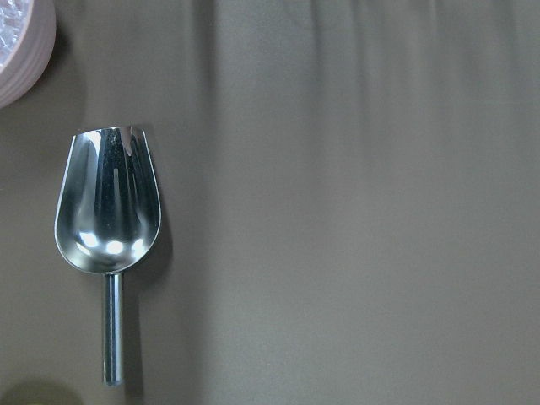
Please verify whether the lens is less than 6.4 in from pixel (342, 108). Answer in JSON.
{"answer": false}
Please report the distance between the lens and pixel (479, 34). Answer in inches. Answer in JSON.
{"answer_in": 16}
I want to know how far pixel (175, 305) is from the camera. Answer in inches. Answer in JSON.
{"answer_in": 15}
